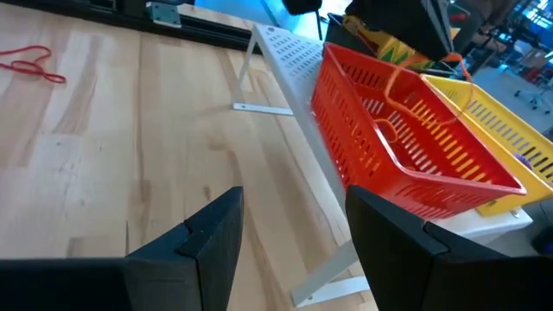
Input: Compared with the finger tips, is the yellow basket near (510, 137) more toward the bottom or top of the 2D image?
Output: top
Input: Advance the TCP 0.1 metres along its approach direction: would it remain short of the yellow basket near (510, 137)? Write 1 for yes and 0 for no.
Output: 1
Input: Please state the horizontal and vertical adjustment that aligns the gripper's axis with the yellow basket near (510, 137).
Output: 24.5 centimetres right and 3.4 centimetres down
